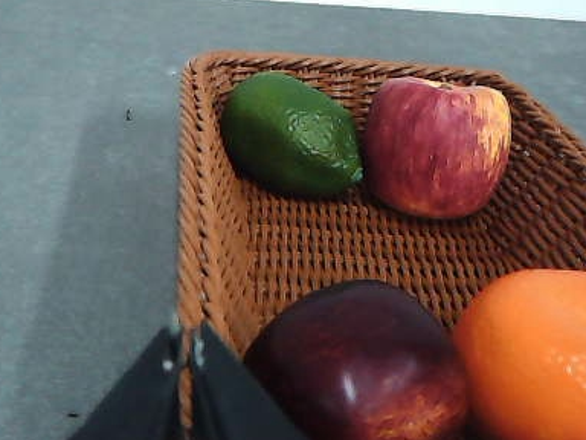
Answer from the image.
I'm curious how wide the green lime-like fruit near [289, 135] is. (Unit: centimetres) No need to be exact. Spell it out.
eight centimetres
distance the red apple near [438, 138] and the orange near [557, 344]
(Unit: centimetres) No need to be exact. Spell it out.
fourteen centimetres
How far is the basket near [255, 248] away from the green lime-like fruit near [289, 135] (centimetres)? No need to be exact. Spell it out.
six centimetres
